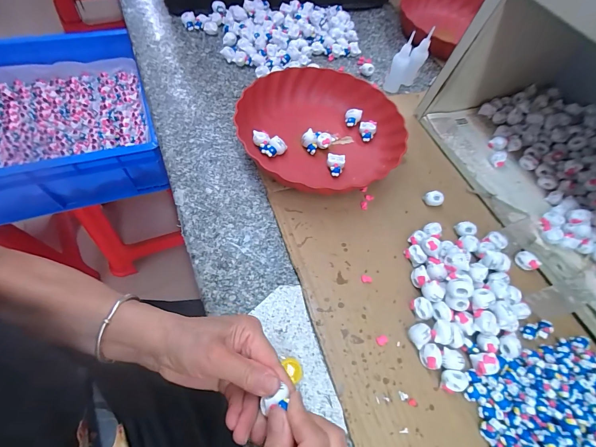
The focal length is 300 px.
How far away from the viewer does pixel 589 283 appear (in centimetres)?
39.3

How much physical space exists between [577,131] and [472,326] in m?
0.413

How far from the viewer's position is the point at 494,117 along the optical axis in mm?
539

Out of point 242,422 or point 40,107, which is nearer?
point 242,422

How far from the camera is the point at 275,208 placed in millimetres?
417

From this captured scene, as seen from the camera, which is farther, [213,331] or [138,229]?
[138,229]

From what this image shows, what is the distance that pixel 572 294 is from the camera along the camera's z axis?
37.5 centimetres

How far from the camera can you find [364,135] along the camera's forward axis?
18.98 inches

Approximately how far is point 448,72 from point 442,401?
1.453 feet

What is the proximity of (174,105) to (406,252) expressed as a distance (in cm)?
43.3

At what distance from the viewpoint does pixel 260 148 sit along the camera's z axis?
448mm

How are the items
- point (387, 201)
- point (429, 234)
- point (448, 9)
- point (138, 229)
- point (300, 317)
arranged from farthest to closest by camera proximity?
point (138, 229), point (448, 9), point (387, 201), point (429, 234), point (300, 317)

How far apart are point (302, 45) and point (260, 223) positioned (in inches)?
15.31

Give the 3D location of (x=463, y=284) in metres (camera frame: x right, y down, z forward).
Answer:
(0.181, 0.067, 0.331)

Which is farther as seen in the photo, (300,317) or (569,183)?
(569,183)

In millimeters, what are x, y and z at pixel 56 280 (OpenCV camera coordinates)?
(-222, 53, 277)

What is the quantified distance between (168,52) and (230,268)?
46.3 cm

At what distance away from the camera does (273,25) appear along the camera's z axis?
59.8 centimetres

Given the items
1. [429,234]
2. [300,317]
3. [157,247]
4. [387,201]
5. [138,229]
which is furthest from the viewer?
[138,229]

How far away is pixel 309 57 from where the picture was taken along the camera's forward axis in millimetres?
588

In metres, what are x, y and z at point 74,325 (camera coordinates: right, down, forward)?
(-0.200, 0.092, 0.271)

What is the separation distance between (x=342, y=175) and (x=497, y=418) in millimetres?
334

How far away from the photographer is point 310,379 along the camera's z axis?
0.318 m
